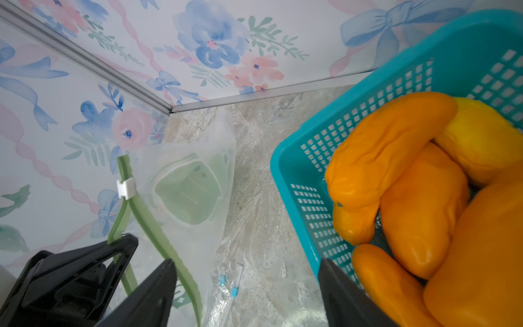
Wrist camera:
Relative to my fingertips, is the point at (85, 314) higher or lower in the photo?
Lower
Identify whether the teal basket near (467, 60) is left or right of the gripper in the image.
Right
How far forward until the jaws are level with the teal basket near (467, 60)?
17.2 cm
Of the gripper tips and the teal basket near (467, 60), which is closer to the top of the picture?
The teal basket near (467, 60)
